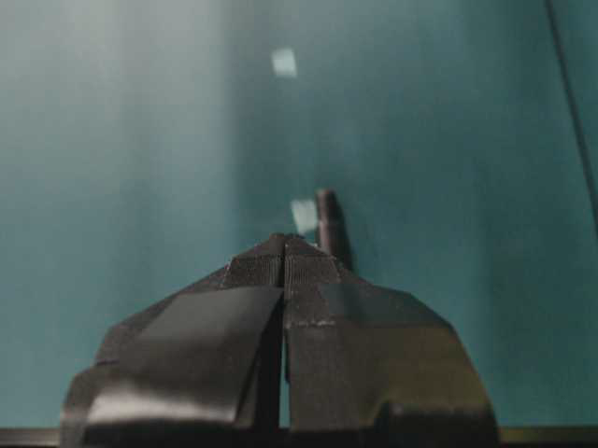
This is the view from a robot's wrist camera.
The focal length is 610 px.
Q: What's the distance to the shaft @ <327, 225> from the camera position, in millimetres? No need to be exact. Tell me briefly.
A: Approximately 309 millimetres.
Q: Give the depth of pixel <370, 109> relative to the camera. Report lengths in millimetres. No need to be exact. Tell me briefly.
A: 325 millimetres from the camera.
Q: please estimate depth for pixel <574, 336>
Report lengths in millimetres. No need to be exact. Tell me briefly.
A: 302 millimetres, roughly.
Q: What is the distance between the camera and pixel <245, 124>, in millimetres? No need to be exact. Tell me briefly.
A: Pixel <245, 124> sits about 323 millimetres away.
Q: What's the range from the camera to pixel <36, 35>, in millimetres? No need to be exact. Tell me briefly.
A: About 327 millimetres.
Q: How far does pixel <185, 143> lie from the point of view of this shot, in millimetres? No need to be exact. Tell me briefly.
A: 322 millimetres from the camera.
